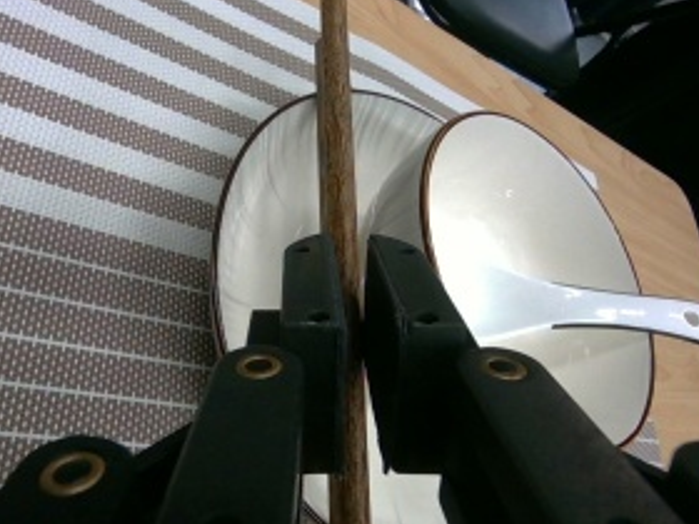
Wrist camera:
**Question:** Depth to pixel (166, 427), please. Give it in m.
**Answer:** around 0.157 m

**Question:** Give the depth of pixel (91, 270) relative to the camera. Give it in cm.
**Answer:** around 15.8 cm

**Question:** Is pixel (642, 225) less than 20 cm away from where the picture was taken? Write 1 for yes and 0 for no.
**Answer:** 0

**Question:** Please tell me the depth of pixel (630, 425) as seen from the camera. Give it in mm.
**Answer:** around 179 mm

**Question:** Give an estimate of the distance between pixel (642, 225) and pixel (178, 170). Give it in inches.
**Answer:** around 14.8 in

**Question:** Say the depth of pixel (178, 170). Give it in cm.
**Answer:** around 19.0 cm

